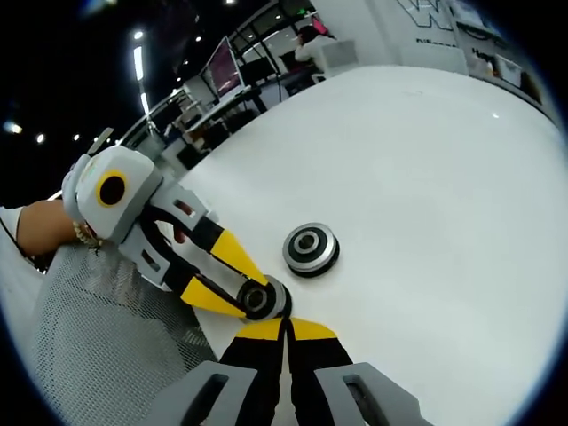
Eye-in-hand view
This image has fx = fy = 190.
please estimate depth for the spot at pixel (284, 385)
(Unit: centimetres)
9.6 centimetres

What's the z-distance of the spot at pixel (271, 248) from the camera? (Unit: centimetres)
18.1 centimetres

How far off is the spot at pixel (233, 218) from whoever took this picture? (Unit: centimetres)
24.0 centimetres

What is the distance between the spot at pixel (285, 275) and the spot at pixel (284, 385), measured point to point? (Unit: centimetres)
9.1 centimetres

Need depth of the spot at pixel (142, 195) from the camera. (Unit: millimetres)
117 millimetres

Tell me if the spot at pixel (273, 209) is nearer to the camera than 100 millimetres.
No

